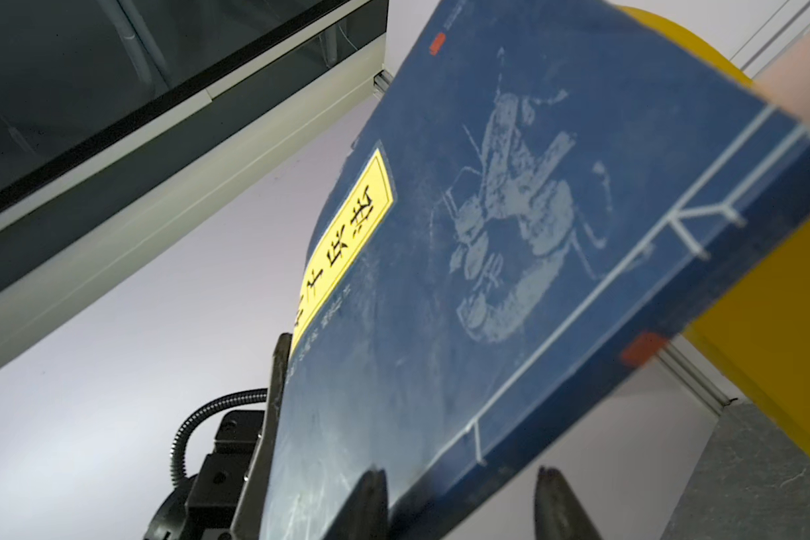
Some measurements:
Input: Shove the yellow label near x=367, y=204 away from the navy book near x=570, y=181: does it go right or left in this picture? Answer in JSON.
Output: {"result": "left"}
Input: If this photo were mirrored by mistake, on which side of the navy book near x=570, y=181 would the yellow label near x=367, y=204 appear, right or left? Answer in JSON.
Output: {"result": "right"}
